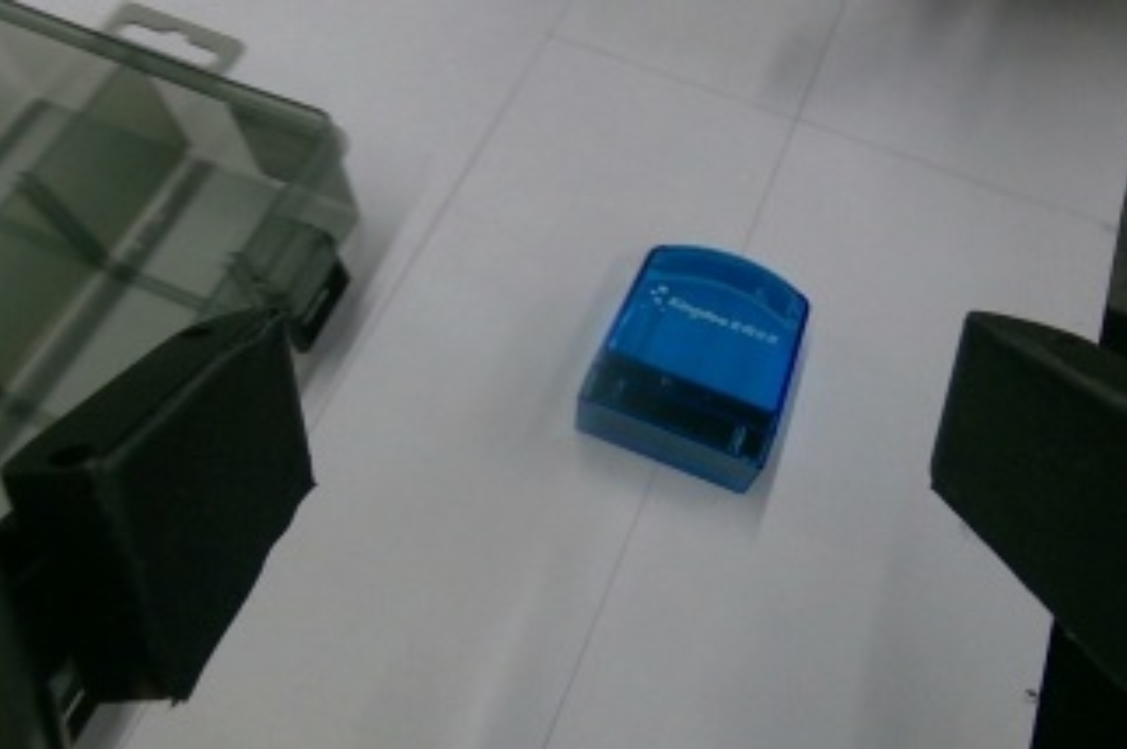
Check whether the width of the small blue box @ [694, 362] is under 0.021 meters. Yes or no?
no
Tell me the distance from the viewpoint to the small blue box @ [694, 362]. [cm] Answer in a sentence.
The z-distance from the camera to the small blue box @ [694, 362] is 20.0 centimeters.
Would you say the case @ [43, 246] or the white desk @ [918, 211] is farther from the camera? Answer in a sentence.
For the case @ [43, 246] versus the white desk @ [918, 211], the deeper object is the white desk.
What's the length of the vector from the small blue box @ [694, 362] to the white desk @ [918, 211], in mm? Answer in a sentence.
The estimated distance from the white desk @ [918, 211] to the small blue box @ [694, 362] is 107 millimeters.
